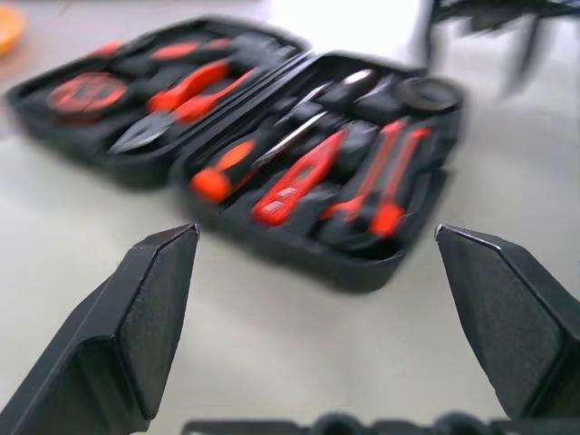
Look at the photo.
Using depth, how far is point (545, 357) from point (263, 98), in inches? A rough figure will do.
9
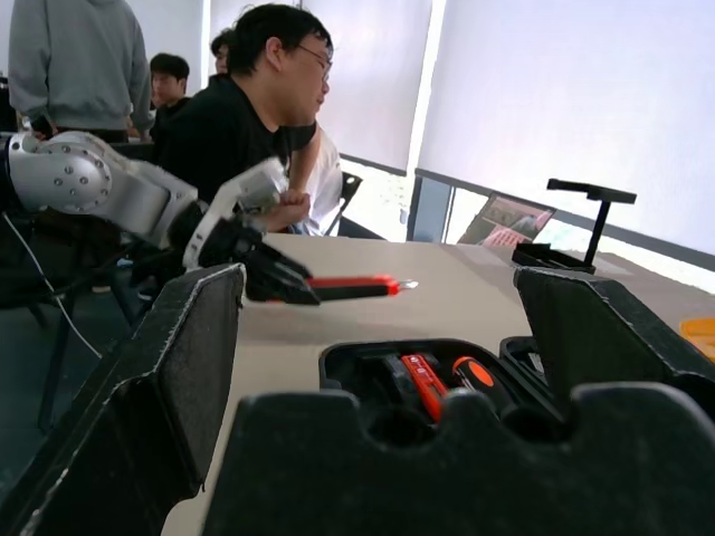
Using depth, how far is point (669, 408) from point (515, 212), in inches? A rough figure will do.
45
